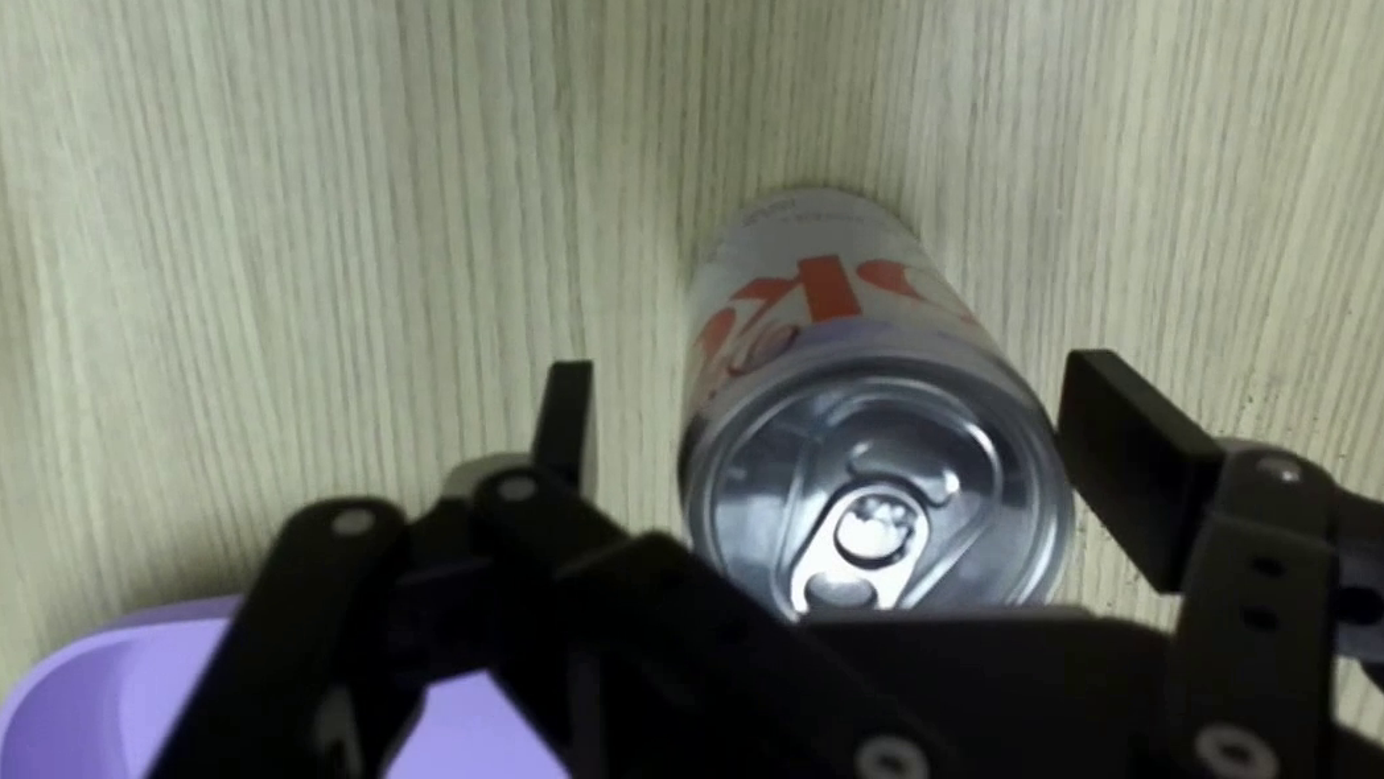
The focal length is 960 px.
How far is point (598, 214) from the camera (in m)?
0.231
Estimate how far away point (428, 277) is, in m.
0.240
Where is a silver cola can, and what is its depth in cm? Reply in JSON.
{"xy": [880, 499], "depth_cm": 13.8}
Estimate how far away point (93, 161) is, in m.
0.236
